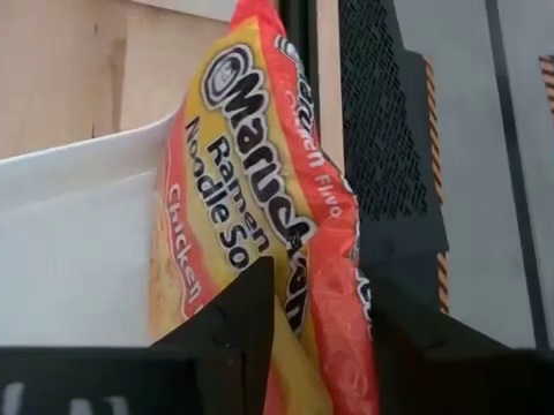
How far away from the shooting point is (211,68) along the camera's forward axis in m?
0.125

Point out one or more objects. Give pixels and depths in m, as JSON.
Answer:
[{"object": "orange-red Maruchan noodle packet", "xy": [268, 196], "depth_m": 0.103}]

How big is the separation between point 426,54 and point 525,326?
106.2 cm

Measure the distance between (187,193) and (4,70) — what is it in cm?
14.0

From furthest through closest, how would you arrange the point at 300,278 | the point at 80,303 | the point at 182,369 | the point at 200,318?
the point at 80,303 > the point at 300,278 > the point at 200,318 > the point at 182,369

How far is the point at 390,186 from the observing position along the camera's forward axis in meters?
0.587

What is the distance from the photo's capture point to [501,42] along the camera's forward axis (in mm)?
1599

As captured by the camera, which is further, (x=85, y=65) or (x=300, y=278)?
(x=85, y=65)

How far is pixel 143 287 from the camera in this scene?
191mm

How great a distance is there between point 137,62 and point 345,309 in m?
0.198

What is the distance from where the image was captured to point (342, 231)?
0.089 meters

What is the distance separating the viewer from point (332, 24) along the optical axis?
0.864 feet

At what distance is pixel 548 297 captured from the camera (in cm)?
139.2

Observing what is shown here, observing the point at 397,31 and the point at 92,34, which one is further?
the point at 397,31

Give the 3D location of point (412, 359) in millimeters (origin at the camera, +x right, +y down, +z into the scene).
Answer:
(22, 25, 61)

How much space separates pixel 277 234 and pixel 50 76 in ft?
0.578

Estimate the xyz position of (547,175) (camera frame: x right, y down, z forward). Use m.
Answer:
(1.110, -0.130, 1.532)

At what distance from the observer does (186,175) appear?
5.38 inches
